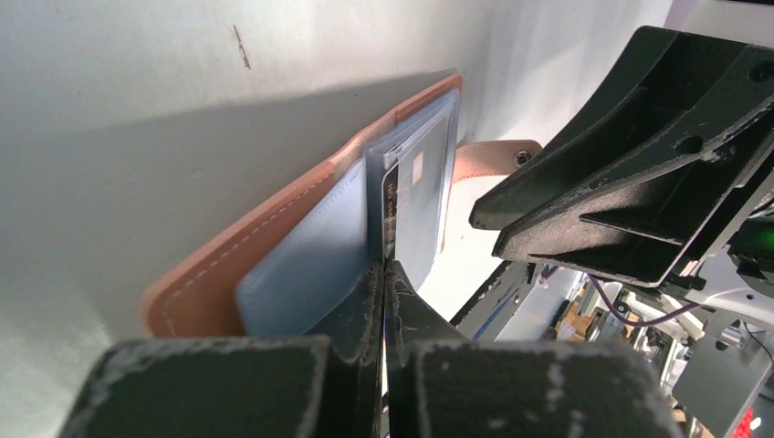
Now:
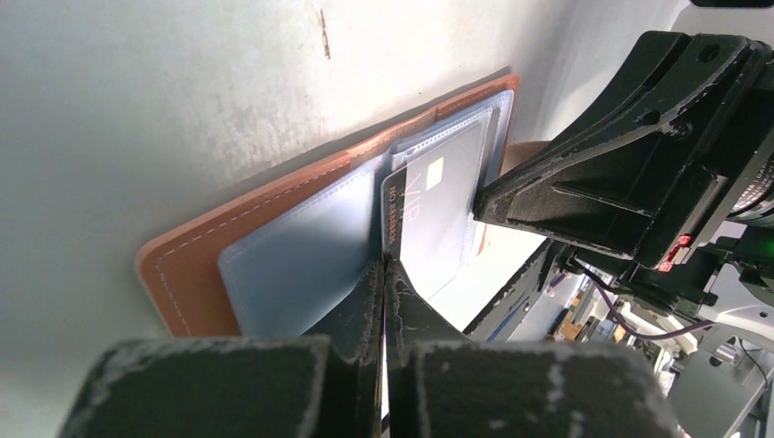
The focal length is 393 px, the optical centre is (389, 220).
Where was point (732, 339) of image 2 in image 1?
[736, 323]
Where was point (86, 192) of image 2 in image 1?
[11, 203]
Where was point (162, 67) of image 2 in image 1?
[75, 87]
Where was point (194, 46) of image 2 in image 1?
[105, 67]
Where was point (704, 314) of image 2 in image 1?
[691, 297]
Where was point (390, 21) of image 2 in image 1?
[311, 30]
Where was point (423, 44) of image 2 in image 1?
[351, 49]
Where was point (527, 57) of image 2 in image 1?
[473, 53]
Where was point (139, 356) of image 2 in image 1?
on the gripper
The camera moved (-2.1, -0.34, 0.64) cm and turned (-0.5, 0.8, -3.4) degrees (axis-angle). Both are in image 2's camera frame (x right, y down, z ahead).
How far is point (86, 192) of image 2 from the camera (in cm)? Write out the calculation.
Same point in image 1: (11, 203)
Lens distortion: small
Corrected for the turn = (11, 203) rotated by (0.5, -0.8, 3.4) degrees = (2, 176)
Parallax in x = 2 - 86 = -84 px
Pixels from centre = 2 - 389 = -387 px
Depth = (focal length × move right - pixels from centre × move ahead) / parallax = (393 × (-2.1) - (-387) × 0.64) / (-84) = (-825.3 - (-247.68)) / (-84) = -577.62 / (-84) = 6.9 cm
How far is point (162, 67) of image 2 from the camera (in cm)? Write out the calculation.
Same point in image 1: (75, 87)
Lens distortion: small
Corrected for the turn = (75, 87) rotated by (0.5, -0.8, 3.4) degrees = (74, 63)
Parallax in x = 74 - 162 = -88 px
Pixels from centre = 74 - 389 = -315 px
Depth = (focal length × move right - pixels from centre × move ahead) / parallax = (393 × (-2.1) - (-315) × 0.64) / (-88) = (-825.3 - (-201.6)) / (-88) = -623.7 / (-88) = 7.1 cm
